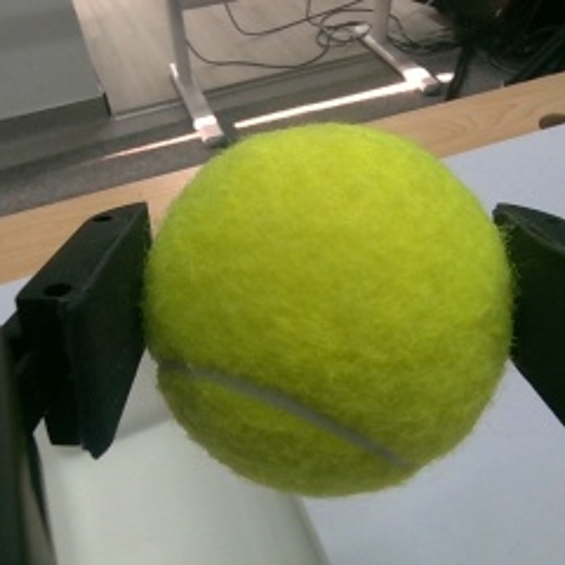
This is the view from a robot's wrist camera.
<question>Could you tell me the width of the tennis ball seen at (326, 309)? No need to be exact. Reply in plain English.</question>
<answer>Around 67 millimeters, I'd say.</answer>
